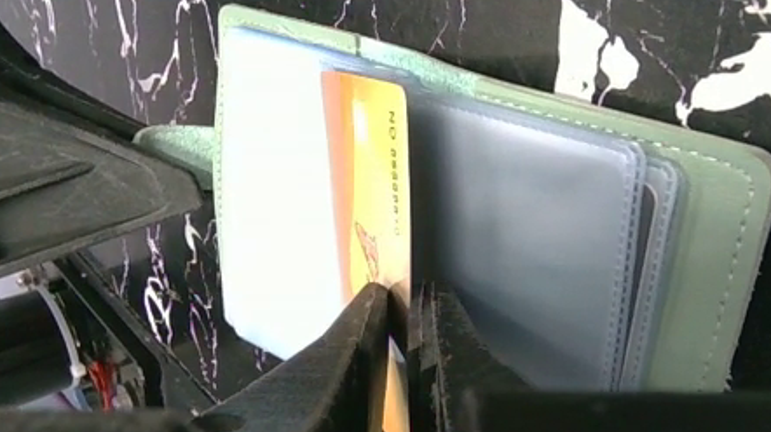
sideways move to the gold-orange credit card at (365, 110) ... left by 0.8 cm
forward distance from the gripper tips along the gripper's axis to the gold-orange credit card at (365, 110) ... 3.2 cm
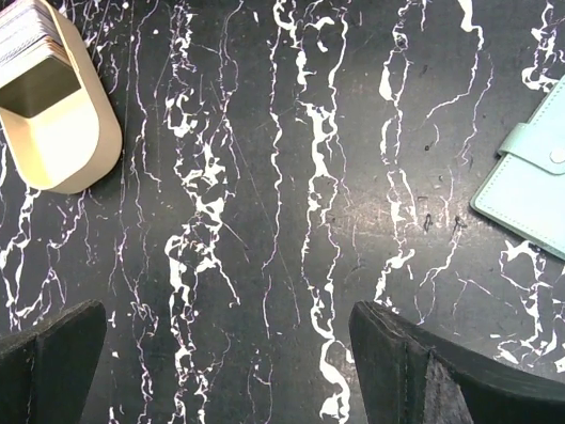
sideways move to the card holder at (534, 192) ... right by 20.1 cm
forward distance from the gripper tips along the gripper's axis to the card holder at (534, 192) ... 12.7 cm
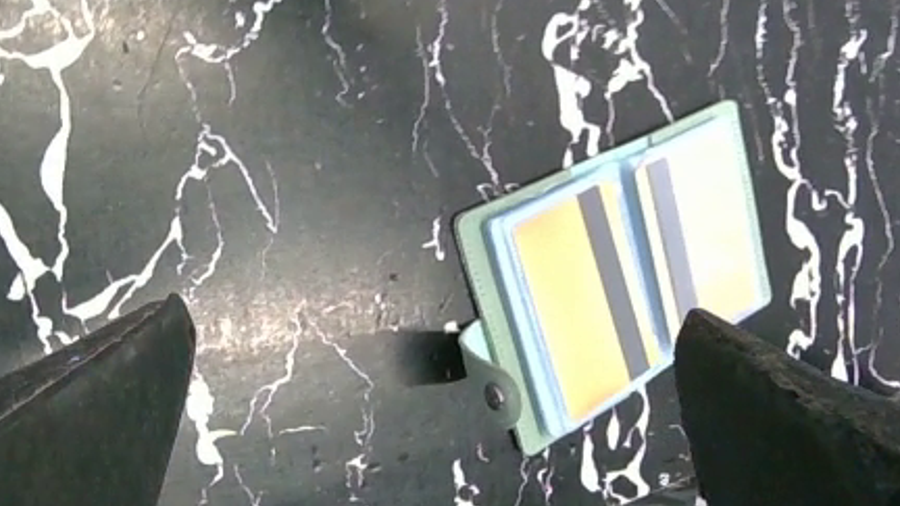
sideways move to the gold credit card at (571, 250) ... right by 5.4 cm
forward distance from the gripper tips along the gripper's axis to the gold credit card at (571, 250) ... 11.9 cm
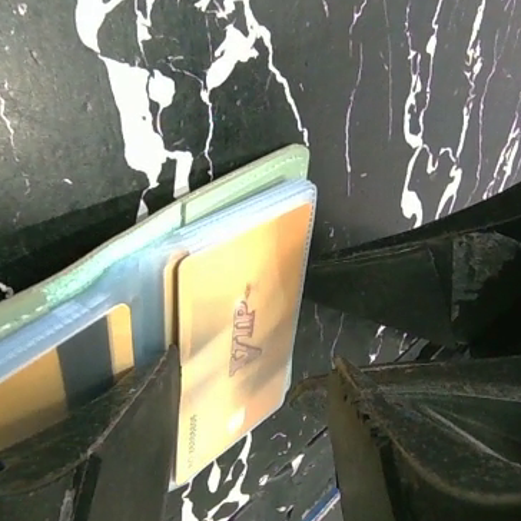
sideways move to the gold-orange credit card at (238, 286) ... left by 0.4 cm
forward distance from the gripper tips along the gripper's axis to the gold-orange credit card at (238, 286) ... 2.1 cm
